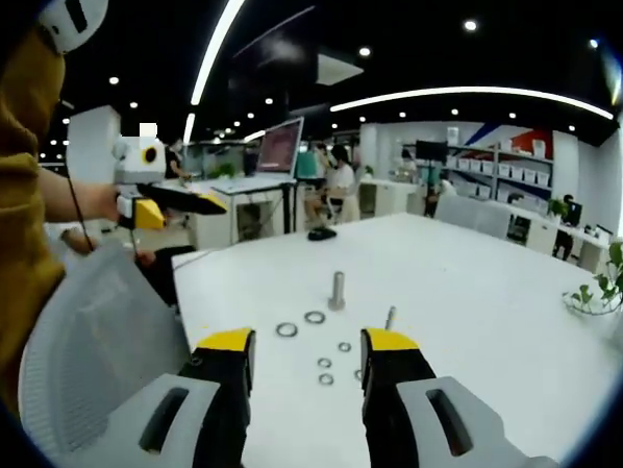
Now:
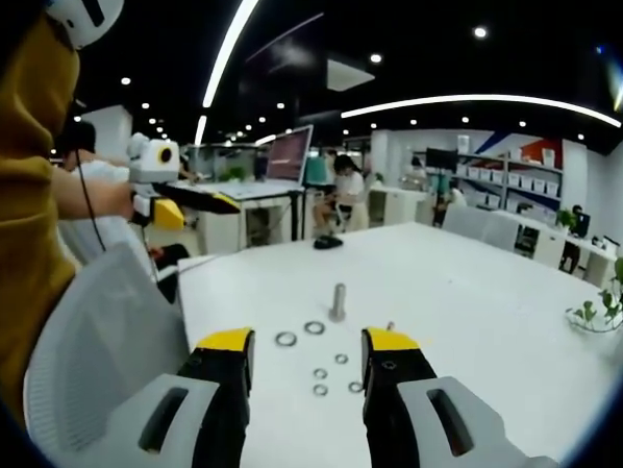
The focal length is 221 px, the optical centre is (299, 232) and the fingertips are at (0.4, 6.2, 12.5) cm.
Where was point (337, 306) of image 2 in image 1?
[336, 295]
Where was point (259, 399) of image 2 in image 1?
[261, 392]
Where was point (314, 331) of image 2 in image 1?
[314, 321]
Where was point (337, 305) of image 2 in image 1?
[336, 294]
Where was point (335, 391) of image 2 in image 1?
[340, 380]
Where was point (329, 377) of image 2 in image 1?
[333, 366]
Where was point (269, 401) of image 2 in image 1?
[271, 392]
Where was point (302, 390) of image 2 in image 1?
[305, 380]
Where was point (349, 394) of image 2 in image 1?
[354, 381]
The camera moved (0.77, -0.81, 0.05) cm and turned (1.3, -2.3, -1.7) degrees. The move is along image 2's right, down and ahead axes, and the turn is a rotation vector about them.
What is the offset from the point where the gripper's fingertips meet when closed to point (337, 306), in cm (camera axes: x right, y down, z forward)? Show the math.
In image 1: (336, 295)
Lens distortion: small
Without the rotation = (336, 295) rotated by (-1.3, 2.3, 1.7) degrees = (343, 302)
Shift in x = 343 - 337 = 6 px, too small to triangulate
Depth: about 35.8 cm
Right of the camera: about 6.5 cm
Down from the camera: about 12.6 cm
Offset = (right, down, depth) - fingertips = (6.5, 12.6, 35.8) - (0.4, 6.2, 12.5) = (6.1, 6.4, 23.3) cm
Would the fingertips close on that exact spot? no
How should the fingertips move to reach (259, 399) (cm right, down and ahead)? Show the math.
In image 1: (261, 392)
Lens distortion: too large to triangulate
Depth: about 20.3 cm
Right of the camera: about -4.6 cm
Down from the camera: about 19.6 cm
Offset = (right, down, depth) - fingertips = (-4.6, 19.6, 20.3) - (0.4, 6.2, 12.5) = (-5.0, 13.4, 7.8) cm
Would the fingertips close on that exact spot? no
